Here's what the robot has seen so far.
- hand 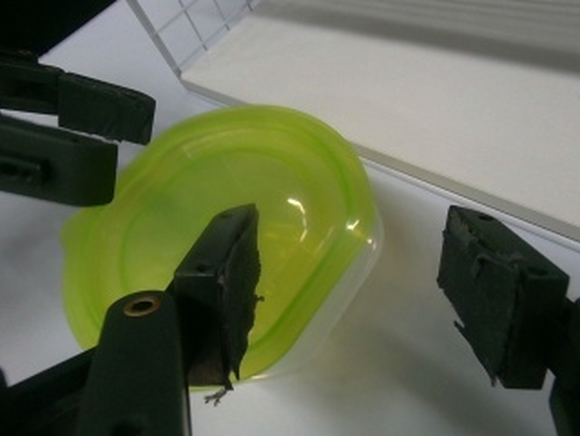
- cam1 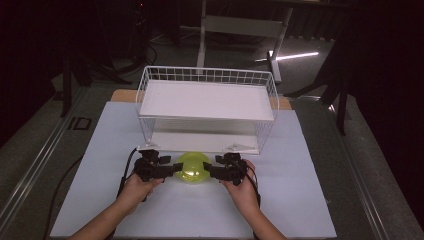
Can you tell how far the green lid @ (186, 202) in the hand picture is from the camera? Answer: 13.9cm
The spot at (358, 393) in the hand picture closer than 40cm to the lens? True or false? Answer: True
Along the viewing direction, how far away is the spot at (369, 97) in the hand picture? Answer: 20.9cm
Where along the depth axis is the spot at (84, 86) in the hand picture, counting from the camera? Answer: 17.3cm
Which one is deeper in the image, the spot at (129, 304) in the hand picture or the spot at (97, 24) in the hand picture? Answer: The spot at (97, 24) in the hand picture
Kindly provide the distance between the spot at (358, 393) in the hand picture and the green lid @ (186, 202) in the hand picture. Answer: 9.4cm
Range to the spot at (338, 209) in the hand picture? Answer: 9.9cm
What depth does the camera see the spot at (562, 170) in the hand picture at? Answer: 15.2cm
